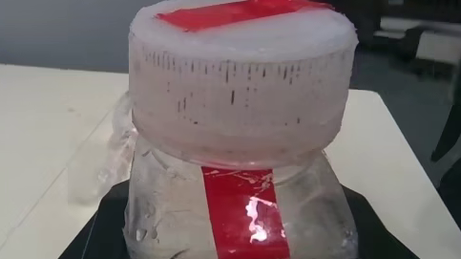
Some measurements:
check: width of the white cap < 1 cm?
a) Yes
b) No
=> b)
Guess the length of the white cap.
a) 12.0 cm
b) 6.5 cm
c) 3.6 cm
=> c)
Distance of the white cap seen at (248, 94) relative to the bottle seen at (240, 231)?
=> 2.1 cm
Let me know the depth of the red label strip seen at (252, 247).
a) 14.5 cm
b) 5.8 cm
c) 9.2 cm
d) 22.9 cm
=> b)
